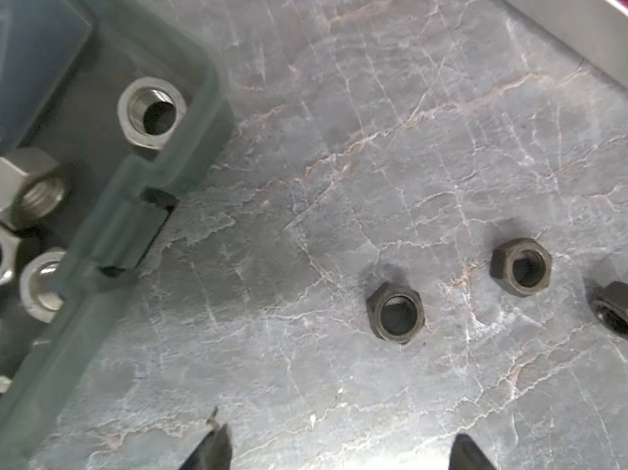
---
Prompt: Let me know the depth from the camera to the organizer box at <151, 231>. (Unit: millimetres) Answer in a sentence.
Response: The camera sees the organizer box at <151, 231> at a depth of 118 mm.

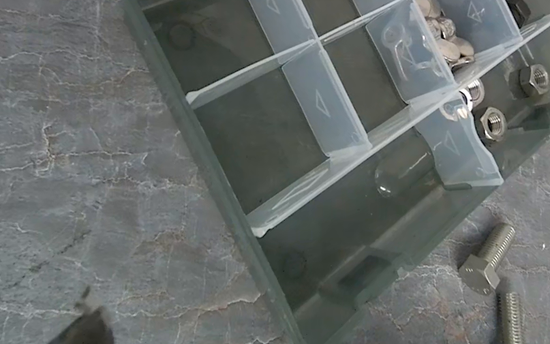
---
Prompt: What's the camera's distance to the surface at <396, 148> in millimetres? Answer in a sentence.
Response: Along the camera's viewing axis, the surface at <396, 148> is 312 mm out.

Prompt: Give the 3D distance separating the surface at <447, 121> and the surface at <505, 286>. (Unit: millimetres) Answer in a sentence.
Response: The surface at <505, 286> lies at a distance from the surface at <447, 121> of about 135 mm.

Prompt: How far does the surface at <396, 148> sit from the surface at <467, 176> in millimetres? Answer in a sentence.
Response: A straight line from the surface at <467, 176> to the surface at <396, 148> would be 50 mm long.

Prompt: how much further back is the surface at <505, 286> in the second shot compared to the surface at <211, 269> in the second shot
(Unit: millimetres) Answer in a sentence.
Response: The additional distance from the camera to the surface at <505, 286> in the second shot, beyond the surface at <211, 269> in the second shot, is 69 mm.

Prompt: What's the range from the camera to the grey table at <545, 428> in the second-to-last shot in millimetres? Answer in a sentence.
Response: Relative to the camera, the grey table at <545, 428> in the second-to-last shot sits at a depth of 159 mm.

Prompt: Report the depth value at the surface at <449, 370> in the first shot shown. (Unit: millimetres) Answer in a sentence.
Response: The camera is separated from the surface at <449, 370> in the first shot shown by 157 mm.

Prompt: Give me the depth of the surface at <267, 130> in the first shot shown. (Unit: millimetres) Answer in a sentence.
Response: The surface at <267, 130> in the first shot shown sits 154 mm from the camera.

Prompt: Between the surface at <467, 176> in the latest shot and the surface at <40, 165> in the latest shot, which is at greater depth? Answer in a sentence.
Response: Between the surface at <467, 176> in the latest shot and the surface at <40, 165> in the latest shot, the object deeper in the scene is the surface at <467, 176> in the latest shot.

